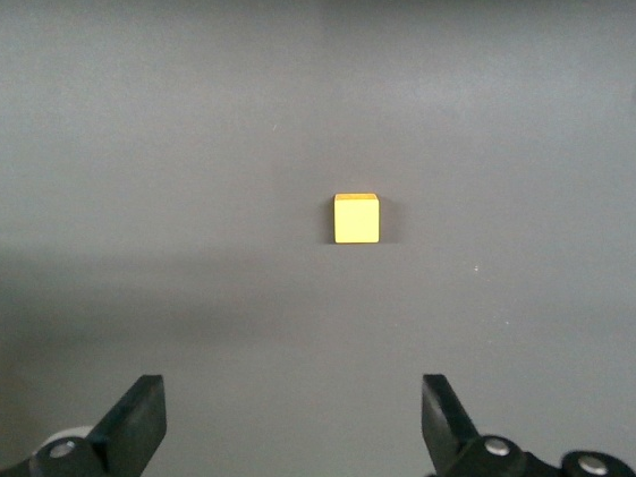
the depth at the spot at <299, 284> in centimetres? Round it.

58 centimeters

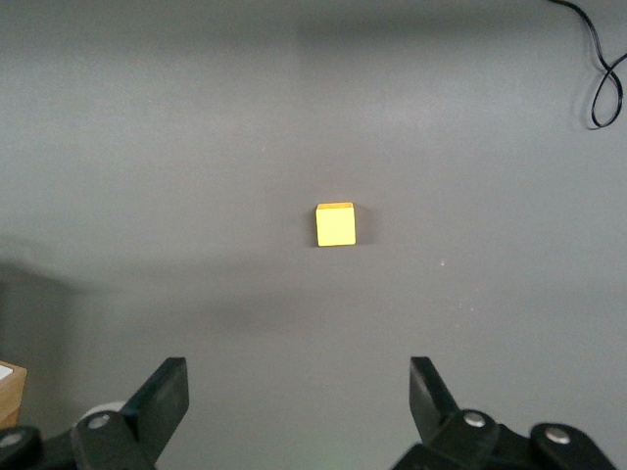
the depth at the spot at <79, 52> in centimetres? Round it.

52 centimeters

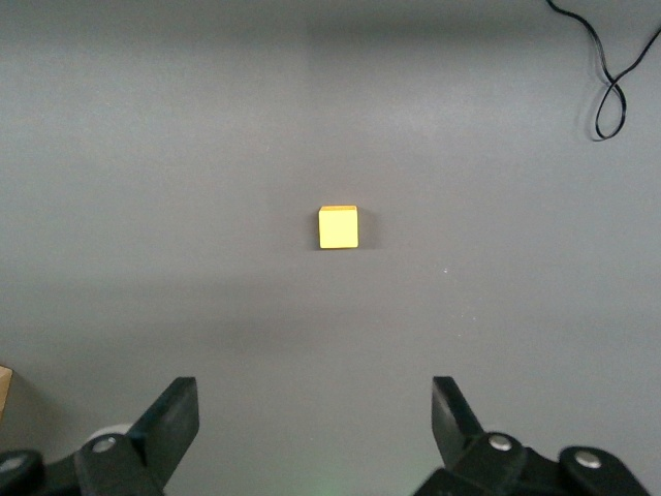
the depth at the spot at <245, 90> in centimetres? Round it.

54 centimeters

